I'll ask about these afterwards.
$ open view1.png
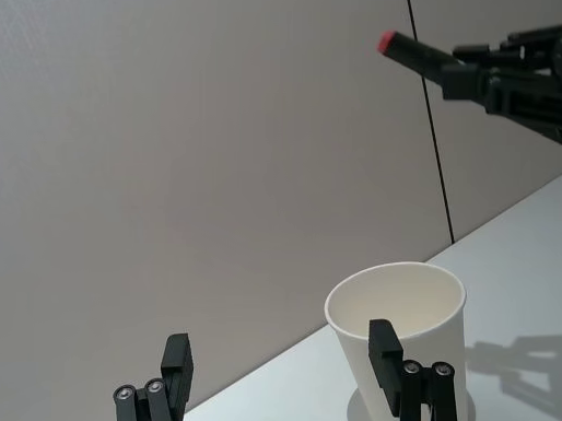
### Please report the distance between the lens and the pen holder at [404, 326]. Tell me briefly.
Somewhere near 326 millimeters.

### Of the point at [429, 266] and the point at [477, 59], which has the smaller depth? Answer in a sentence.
It's the point at [477, 59].

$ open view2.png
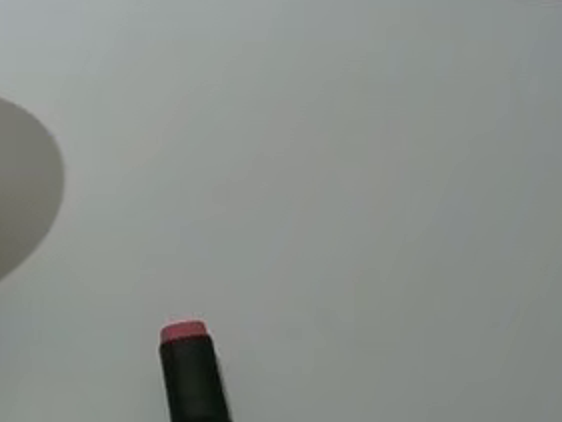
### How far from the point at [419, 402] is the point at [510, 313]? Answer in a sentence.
I get 40 millimeters.

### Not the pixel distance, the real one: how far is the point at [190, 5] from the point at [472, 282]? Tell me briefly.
Around 150 millimeters.

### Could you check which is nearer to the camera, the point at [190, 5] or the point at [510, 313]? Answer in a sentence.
The point at [510, 313] is in front.

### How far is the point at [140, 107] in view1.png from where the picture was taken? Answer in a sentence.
It's about 335 millimeters away.

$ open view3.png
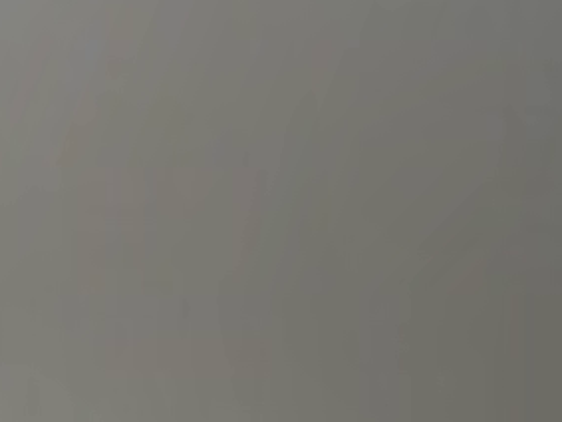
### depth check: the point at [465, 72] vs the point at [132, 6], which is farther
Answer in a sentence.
The point at [132, 6] is farther.

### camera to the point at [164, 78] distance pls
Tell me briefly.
Estimated at 355 millimeters.

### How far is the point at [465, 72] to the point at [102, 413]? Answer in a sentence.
That's roughly 255 millimeters.

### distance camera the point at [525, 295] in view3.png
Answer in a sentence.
That's 305 millimeters.

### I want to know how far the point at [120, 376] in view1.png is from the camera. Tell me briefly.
361 millimeters.

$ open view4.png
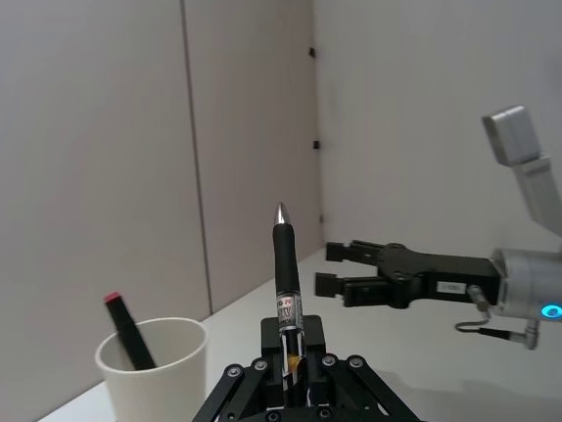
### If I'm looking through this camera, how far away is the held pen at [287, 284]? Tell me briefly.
Around 185 millimeters.

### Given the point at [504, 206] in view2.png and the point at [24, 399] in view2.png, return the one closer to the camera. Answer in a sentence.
The point at [24, 399] in view2.png is closest.

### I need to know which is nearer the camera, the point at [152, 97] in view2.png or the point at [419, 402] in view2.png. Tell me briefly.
The point at [419, 402] in view2.png, it seems.

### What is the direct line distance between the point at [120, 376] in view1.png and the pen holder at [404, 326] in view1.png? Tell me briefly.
Close to 236 millimeters.

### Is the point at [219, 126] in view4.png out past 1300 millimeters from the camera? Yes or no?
No

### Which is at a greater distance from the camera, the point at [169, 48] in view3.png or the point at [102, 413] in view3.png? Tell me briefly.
the point at [102, 413] in view3.png

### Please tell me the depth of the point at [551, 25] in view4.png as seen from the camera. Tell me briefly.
Roughly 611 millimeters.

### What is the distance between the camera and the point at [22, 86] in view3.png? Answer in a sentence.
I'd estimate 389 millimeters.

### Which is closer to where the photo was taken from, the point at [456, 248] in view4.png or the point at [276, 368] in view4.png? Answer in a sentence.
I'd say the point at [276, 368] in view4.png.

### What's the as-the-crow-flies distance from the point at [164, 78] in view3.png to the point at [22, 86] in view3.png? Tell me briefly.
Just about 84 millimeters.

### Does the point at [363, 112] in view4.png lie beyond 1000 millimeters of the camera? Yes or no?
No

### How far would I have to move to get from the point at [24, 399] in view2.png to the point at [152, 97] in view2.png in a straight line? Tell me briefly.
Roughly 114 millimeters in a straight line.

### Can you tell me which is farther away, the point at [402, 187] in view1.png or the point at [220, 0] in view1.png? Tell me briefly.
The point at [402, 187] in view1.png.

